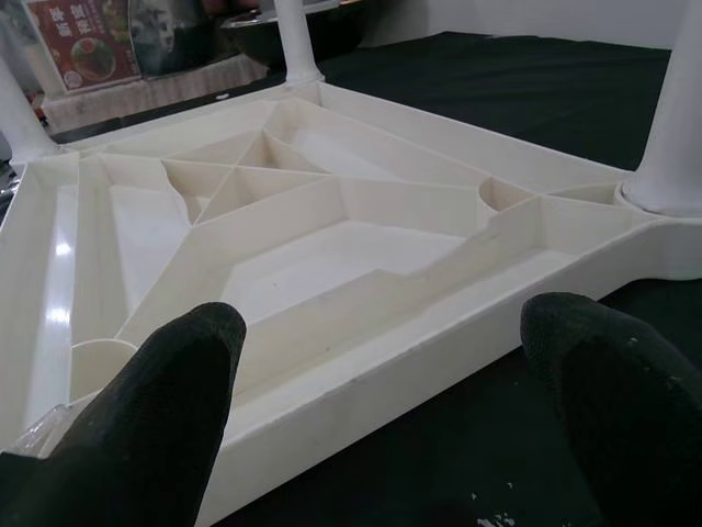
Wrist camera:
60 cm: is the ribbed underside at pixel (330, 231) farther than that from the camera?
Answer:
No
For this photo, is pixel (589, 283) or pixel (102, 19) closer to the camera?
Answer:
Pixel (589, 283)
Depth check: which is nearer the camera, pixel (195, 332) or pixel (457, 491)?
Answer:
Pixel (195, 332)
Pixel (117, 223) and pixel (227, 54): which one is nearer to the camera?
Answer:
Pixel (117, 223)
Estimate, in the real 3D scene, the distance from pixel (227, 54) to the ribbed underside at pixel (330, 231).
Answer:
Approximately 105.7 cm
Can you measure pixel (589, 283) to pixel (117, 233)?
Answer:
Approximately 33.3 cm
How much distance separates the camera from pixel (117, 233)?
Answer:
Approximately 35.3 cm
